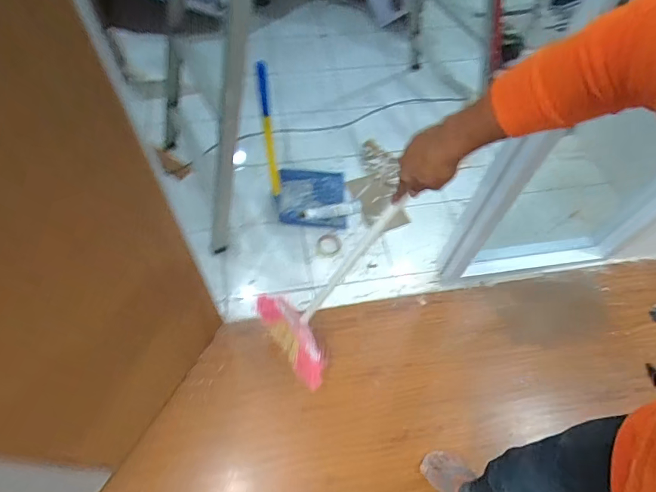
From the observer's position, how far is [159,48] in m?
1.673

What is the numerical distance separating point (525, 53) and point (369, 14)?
2.718ft

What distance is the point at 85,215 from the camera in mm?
798

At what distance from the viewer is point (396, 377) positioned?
1291 millimetres

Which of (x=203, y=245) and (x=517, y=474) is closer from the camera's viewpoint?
(x=517, y=474)

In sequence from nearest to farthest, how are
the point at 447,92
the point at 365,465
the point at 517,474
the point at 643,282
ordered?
the point at 517,474, the point at 365,465, the point at 643,282, the point at 447,92

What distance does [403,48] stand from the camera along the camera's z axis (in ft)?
6.344

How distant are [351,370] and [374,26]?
1482 mm

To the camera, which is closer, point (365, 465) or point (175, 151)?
point (365, 465)

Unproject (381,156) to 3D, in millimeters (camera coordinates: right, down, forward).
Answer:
(230, -385, 1726)

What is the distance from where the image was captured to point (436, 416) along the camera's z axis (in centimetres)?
122.7

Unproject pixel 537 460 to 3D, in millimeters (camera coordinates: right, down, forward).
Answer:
(349, 358, 672)

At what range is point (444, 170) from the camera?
55.2cm

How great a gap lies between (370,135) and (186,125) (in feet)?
2.723

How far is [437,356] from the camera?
1.332 m

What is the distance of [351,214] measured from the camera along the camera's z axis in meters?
1.593

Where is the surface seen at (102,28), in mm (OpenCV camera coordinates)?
(-971, -937, 1737)

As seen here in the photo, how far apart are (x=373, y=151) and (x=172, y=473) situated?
1372mm

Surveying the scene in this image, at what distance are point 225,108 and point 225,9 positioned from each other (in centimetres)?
37.8

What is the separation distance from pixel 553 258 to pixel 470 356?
49.2 centimetres

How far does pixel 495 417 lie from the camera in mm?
1226

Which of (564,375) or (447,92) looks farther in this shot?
(447,92)

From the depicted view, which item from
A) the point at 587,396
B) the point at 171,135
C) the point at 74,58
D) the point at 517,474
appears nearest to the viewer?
the point at 74,58
